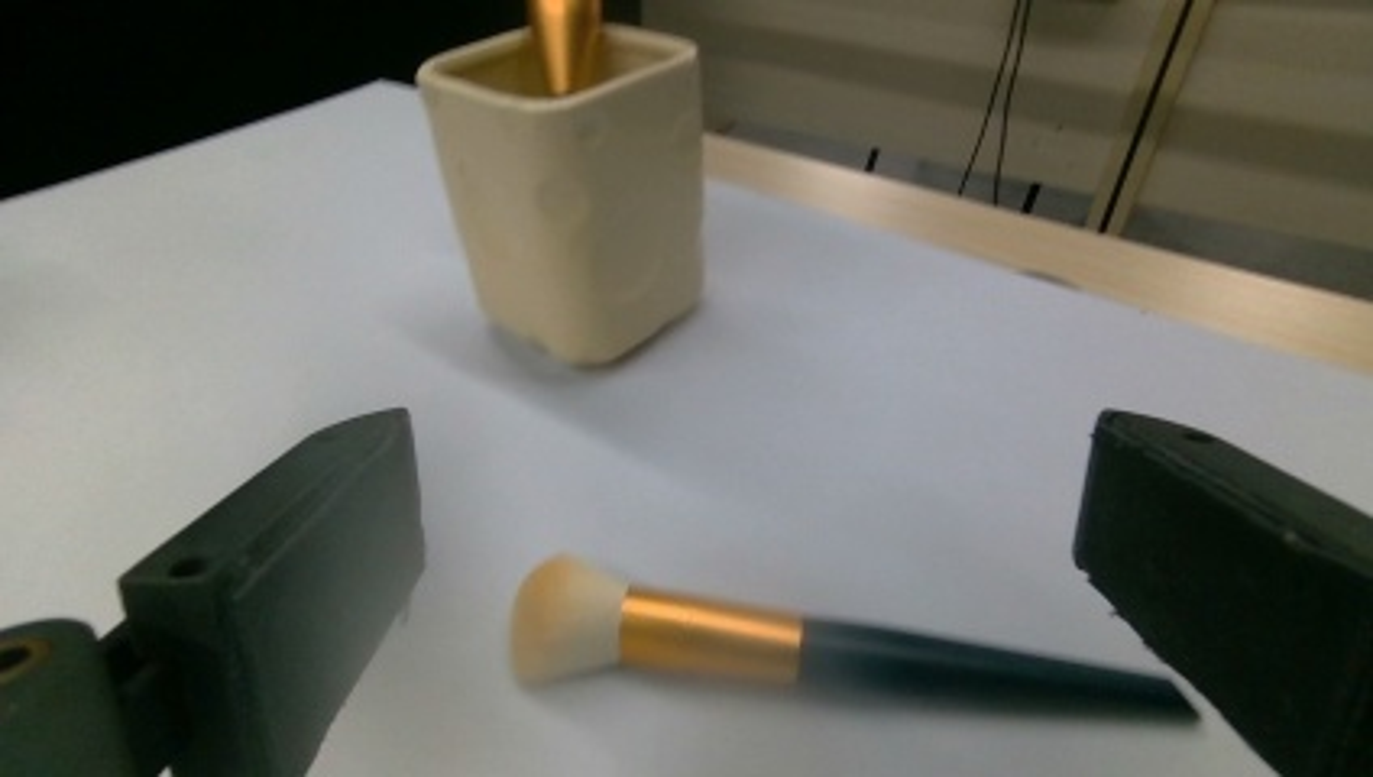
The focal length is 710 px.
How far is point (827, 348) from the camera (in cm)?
29.2
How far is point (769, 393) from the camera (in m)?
0.27
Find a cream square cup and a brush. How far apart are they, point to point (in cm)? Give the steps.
Cream square cup: at (568, 169), depth ≈ 22.6 cm
Brush: at (594, 623), depth ≈ 17.9 cm
Gap across the image ≈ 13.1 cm
Depth gap = 22.6 − 17.9 = 4.7 cm
Total distance = √(gap across the image² + depth gap²) = √(13.1² + 4.7²) = 13.9 cm
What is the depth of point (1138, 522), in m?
0.08
